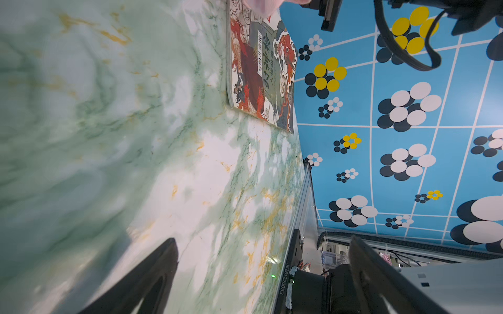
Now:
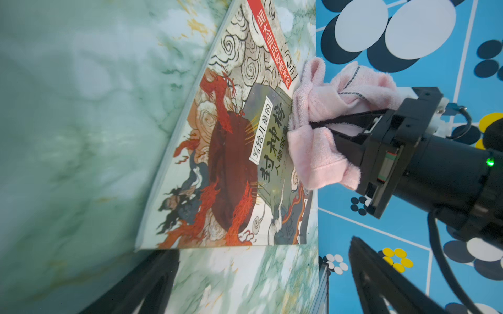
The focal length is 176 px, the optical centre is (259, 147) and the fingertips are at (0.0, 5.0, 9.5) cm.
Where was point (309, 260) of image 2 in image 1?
[296, 154]
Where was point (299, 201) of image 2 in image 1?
[286, 105]
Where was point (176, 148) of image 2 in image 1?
[231, 63]
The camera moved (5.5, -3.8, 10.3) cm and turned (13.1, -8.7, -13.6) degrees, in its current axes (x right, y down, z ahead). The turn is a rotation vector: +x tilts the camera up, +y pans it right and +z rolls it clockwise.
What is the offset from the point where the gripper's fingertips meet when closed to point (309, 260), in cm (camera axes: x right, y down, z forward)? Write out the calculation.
In image 1: (296, 154)
Lens distortion: small, but non-square pixels can throw off triangulation
Depth by eye ≈ 27.4 cm
Right of the camera ≈ 7.7 cm
Down from the camera ≈ 16.5 cm
Offset = (right, down, depth) − fingertips = (7.7, 16.5, 27.4) − (0.0, 5.0, 9.5) = (7.7, 11.5, 17.9) cm
If I closed now, would that point be between the fingertips? no
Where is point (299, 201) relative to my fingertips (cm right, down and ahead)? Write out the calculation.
In image 1: (286, 105)
Lens distortion: small, but non-square pixels can throw off triangulation
Depth by eye ≈ 22.6 cm
Right of the camera ≈ 5.1 cm
Down from the camera ≈ 6.5 cm
Offset = (right, down, depth) − fingertips = (5.1, 6.5, 22.6) − (0.0, 5.0, 9.5) = (5.1, 1.5, 13.1) cm
If I closed now, would that point be between the fingertips? no
